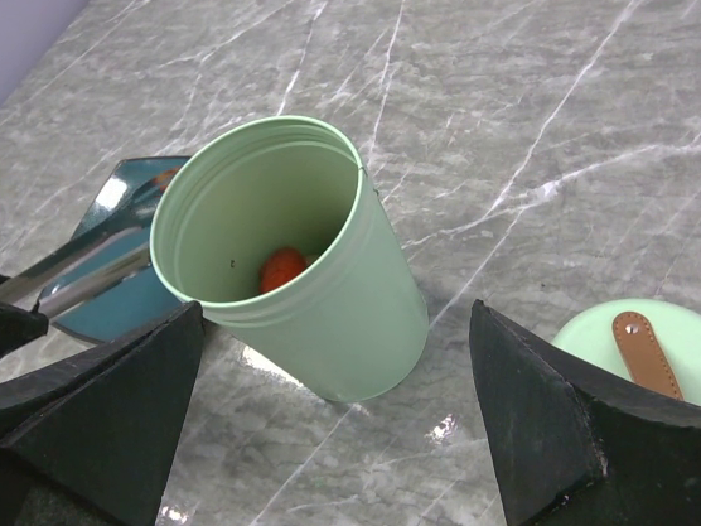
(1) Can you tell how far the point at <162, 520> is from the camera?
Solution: I'd say 33.0 cm.
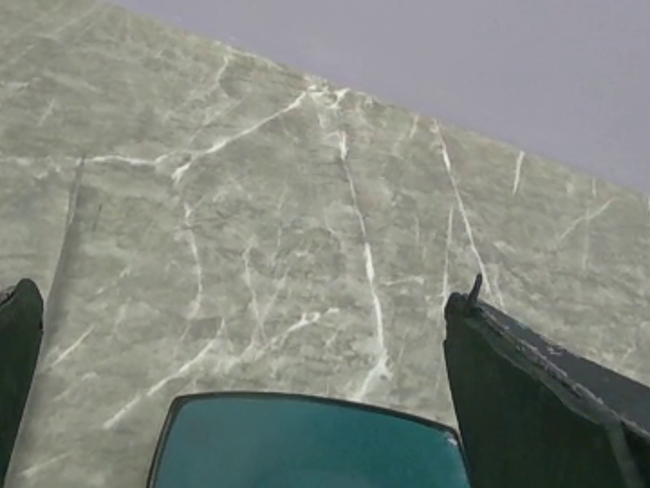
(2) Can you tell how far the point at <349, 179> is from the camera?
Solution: I'd say 53.7 cm.
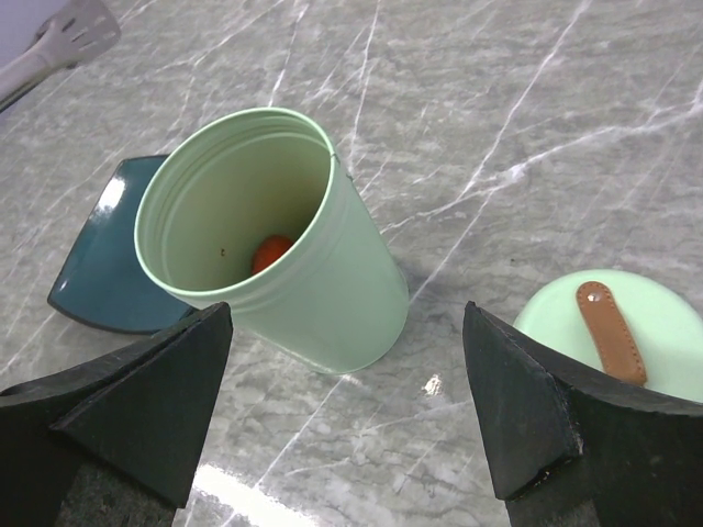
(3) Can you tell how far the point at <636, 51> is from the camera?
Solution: I'd say 34.9 cm.
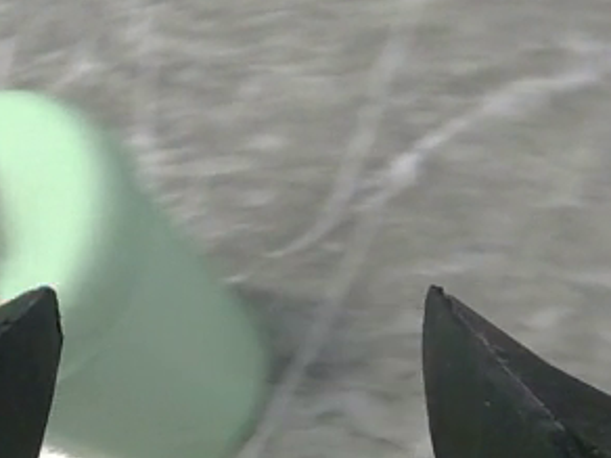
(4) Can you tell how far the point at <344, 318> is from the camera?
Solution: I'd say 39.3 cm.
